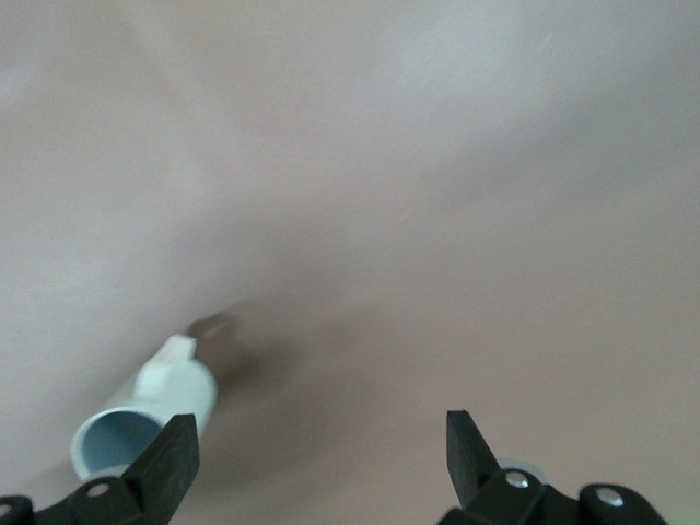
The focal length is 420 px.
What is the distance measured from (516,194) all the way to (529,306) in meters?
0.110

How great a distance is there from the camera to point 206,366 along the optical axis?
1.331 feet

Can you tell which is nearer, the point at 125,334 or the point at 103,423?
the point at 103,423

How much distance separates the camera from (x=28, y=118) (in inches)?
13.48

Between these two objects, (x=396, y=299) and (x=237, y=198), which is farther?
(x=396, y=299)

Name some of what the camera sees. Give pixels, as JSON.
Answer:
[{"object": "cup", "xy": [144, 422]}]

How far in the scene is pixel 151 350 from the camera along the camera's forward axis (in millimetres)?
399

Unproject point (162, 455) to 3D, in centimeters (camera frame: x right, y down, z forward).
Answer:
(-5.5, 5.5, 12.1)

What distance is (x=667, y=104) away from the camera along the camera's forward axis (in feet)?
1.186

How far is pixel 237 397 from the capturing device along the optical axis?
0.417 metres

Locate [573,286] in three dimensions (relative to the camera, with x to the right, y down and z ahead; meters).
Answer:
(0.211, 0.021, 0.401)

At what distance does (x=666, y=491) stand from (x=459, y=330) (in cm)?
31.6

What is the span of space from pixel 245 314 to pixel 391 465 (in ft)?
0.731

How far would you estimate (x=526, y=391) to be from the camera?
428 millimetres

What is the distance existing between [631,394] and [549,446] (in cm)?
10.0

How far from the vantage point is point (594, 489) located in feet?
0.323

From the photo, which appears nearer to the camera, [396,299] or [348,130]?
[348,130]

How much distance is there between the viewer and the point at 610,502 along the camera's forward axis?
0.303ft
